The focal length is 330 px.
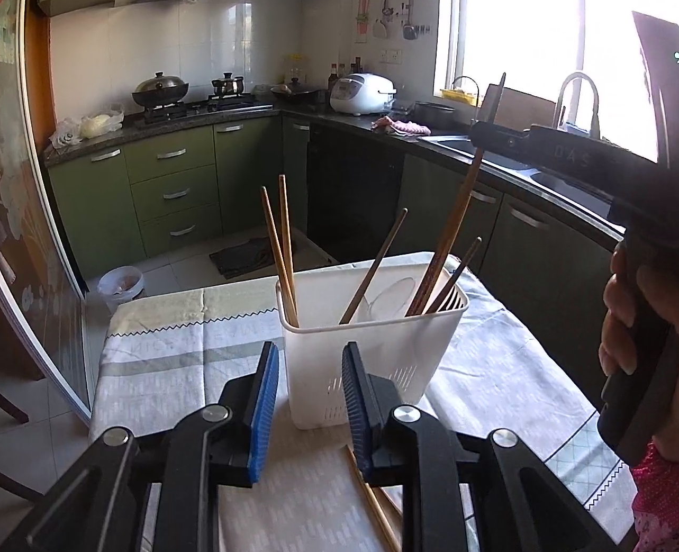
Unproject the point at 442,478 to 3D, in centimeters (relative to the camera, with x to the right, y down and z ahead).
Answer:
(2.3, 4.4, 5.8)

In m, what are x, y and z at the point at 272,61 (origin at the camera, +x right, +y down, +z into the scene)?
(-0.438, -1.522, 1.915)

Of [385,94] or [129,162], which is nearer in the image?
[129,162]

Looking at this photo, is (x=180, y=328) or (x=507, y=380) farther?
(x=180, y=328)

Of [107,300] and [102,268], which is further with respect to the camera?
[102,268]

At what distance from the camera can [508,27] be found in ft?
3.531

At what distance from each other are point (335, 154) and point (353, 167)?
0.437ft

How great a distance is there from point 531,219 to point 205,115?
151.5cm

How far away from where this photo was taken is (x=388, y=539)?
218 mm

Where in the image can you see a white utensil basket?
(368, 350)

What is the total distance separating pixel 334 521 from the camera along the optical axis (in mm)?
233

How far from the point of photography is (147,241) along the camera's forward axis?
1539mm

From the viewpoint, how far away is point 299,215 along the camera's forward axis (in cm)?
186.0

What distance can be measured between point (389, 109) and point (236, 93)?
35.70 inches

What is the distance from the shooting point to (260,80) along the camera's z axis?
76.39 inches

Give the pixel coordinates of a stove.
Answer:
[190,101]

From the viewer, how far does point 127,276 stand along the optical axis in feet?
4.357

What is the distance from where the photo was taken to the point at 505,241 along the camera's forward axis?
2.942 ft

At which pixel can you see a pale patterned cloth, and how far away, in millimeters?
(185,371), 350 millimeters

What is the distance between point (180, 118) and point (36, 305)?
113.9cm
